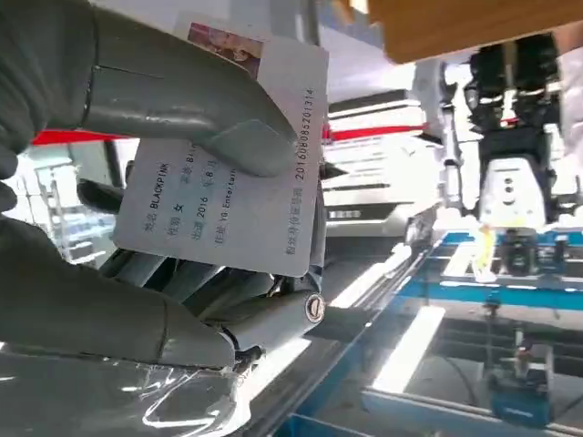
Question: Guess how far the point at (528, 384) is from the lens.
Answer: 200.9 centimeters

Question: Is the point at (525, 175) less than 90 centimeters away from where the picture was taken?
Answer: Nope

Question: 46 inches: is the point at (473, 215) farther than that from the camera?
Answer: Yep

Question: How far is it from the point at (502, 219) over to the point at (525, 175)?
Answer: 23.3 centimeters

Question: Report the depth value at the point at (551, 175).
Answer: 185.1 centimeters

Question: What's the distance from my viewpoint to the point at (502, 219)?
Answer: 189.8 centimeters

